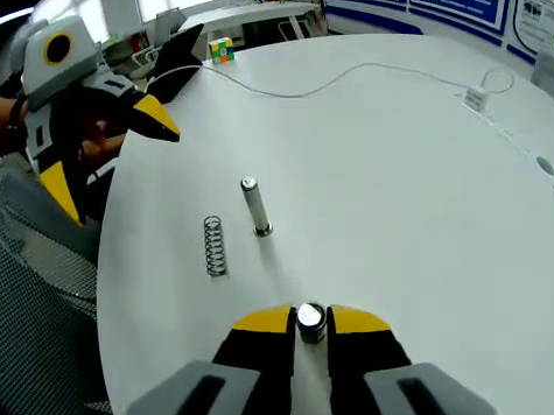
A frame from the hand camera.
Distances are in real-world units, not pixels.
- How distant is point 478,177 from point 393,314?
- 19.1 cm
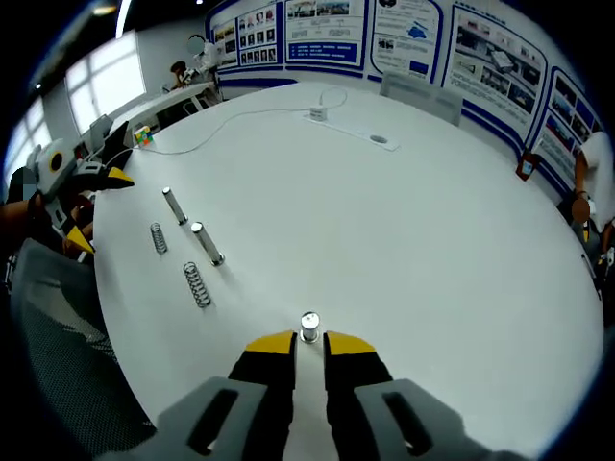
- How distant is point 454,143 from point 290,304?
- 65.5 cm
